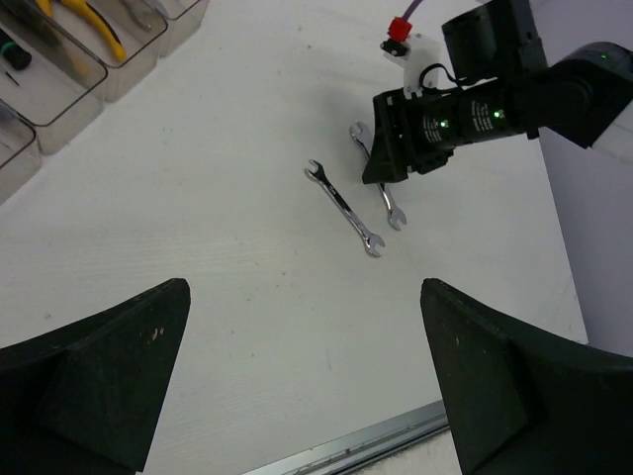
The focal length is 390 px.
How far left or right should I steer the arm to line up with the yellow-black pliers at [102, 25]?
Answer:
Roughly 20.4 centimeters to the left.
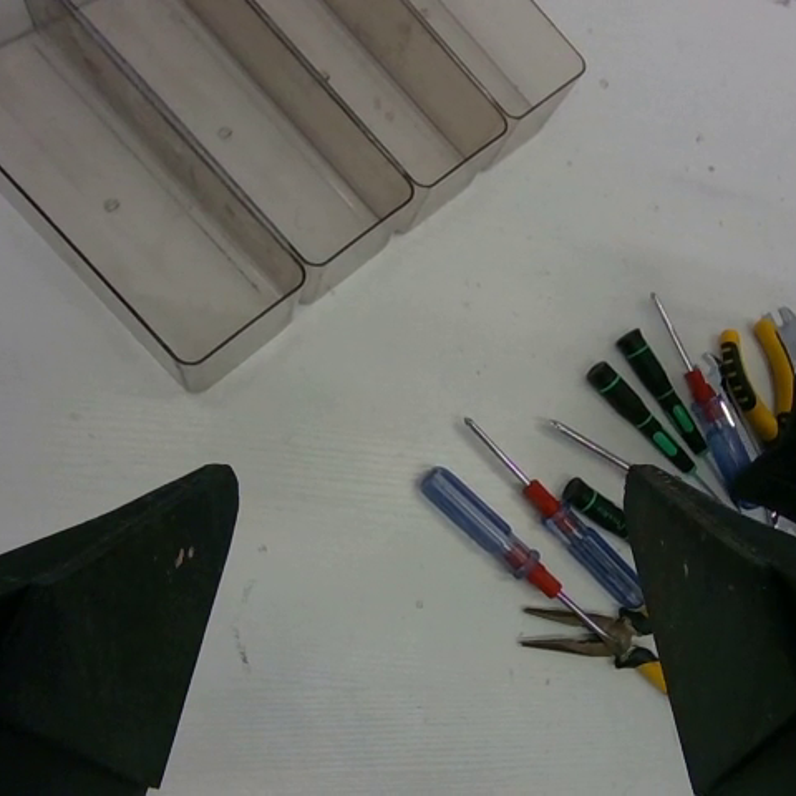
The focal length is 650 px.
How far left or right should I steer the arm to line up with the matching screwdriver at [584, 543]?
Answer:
Roughly 8.4 centimeters to the right.
